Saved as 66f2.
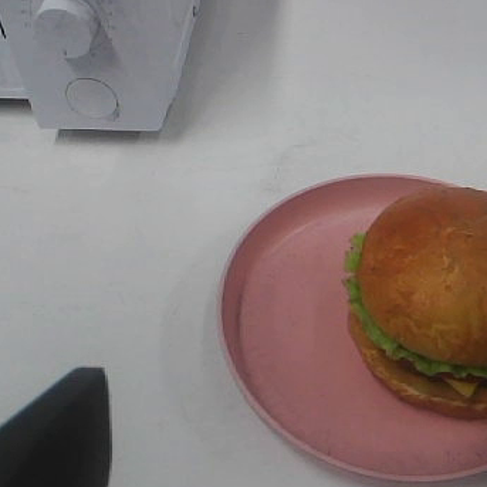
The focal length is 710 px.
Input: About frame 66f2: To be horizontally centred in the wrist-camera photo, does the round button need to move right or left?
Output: right
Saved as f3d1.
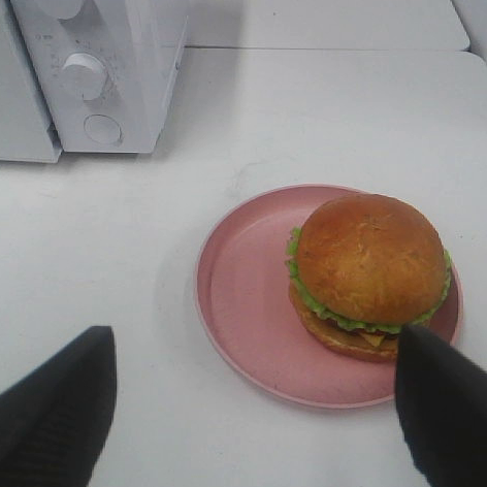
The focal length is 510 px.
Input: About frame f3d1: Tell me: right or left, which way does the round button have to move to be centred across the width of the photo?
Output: right
